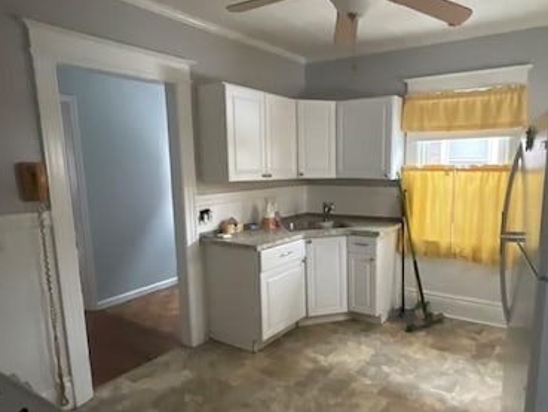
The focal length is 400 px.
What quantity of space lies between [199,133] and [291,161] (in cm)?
88

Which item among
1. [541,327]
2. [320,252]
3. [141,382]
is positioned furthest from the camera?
[320,252]

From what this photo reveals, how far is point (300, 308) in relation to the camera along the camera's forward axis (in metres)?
3.42

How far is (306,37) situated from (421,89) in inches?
44.0

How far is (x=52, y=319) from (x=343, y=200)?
104 inches

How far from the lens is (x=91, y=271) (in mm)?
4294

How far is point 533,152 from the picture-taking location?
4.27ft

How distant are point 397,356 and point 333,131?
82.7 inches

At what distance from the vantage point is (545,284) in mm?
999

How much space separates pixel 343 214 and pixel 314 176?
59cm

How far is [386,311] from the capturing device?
11.8 ft

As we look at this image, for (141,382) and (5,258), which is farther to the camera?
(141,382)

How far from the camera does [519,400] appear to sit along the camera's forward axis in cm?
125

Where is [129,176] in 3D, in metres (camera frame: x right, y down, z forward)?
(-1.51, -0.31, 4.66)

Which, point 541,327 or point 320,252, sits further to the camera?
point 320,252

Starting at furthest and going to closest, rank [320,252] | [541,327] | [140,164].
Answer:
[140,164] > [320,252] > [541,327]

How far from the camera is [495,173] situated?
3100 millimetres

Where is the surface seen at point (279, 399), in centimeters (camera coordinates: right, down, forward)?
(5, 122, 249)

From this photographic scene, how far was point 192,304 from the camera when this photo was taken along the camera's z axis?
3.30m

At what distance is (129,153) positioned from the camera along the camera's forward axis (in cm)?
466

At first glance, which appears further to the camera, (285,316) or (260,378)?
(285,316)

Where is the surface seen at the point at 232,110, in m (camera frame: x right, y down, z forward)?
(-0.29, -0.72, 3.19)

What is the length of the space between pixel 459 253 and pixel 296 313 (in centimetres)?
155
